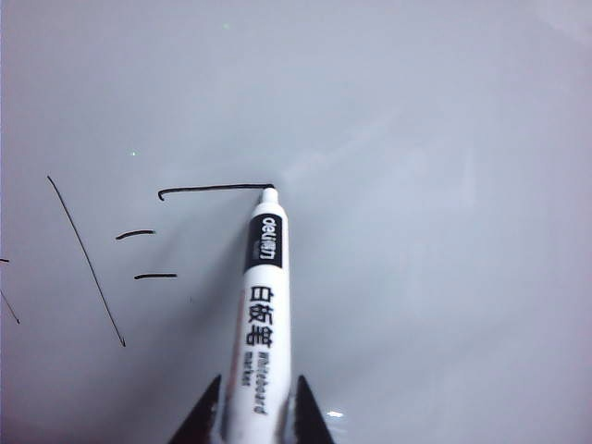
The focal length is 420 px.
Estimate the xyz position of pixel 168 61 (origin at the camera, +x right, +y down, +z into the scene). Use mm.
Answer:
(-50, -60, 158)

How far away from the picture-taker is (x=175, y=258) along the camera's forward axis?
21.6cm

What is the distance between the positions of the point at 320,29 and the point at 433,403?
19.0 cm

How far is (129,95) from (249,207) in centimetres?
6.6

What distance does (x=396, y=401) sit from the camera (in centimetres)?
22.9

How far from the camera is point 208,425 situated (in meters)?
0.080

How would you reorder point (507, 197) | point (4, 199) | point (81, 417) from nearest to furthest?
1. point (507, 197)
2. point (4, 199)
3. point (81, 417)

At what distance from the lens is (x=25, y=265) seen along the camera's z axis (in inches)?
10.13

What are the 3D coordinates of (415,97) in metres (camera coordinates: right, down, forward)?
(0.038, -0.041, 0.141)

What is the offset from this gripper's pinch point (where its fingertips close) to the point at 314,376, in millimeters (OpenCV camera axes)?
(17, 50, 140)

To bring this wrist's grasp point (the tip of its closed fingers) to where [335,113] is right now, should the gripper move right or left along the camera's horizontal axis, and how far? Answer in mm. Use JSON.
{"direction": "right", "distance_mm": 21}

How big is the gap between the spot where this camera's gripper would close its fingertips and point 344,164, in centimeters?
9.2

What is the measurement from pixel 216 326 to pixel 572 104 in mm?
194

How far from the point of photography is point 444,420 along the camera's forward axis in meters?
0.226

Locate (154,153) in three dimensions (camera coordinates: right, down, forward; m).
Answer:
(-0.064, -0.029, 0.183)

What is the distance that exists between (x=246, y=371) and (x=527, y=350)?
0.145 m

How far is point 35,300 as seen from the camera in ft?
0.903

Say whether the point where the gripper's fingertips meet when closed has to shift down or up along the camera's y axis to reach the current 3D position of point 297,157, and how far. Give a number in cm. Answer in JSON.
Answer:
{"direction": "up", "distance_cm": 6.2}

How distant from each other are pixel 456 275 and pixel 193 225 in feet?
0.393

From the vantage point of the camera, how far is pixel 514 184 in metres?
0.147

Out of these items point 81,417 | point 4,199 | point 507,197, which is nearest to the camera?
point 507,197

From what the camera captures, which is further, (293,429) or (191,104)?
(191,104)

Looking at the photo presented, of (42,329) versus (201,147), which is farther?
(42,329)

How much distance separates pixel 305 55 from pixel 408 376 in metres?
0.162

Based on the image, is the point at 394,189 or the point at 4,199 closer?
the point at 394,189

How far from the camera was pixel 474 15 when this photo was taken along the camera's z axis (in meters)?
0.124

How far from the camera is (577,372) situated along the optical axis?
0.606 ft
